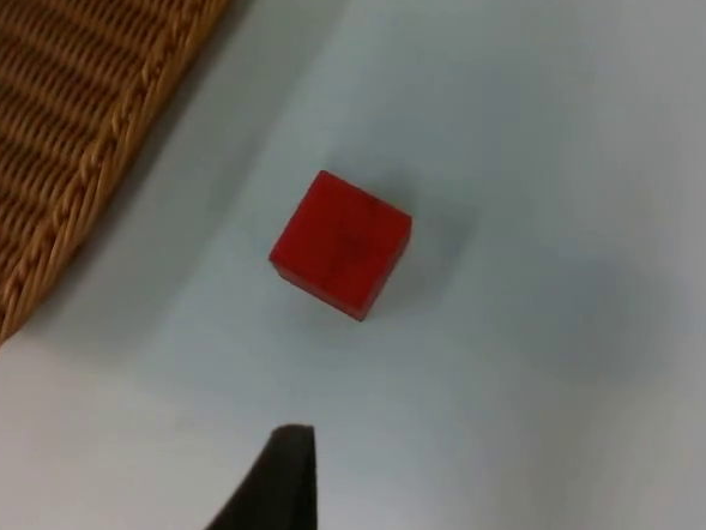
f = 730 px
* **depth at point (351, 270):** 12.9 inches
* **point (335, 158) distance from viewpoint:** 15.4 inches
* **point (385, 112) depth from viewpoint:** 15.5 inches
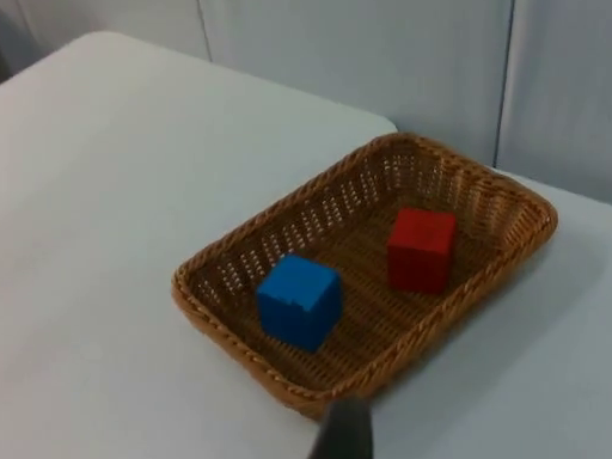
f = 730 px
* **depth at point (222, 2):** 34.6 inches
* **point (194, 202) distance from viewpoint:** 29.8 inches
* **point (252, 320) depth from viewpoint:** 24.2 inches
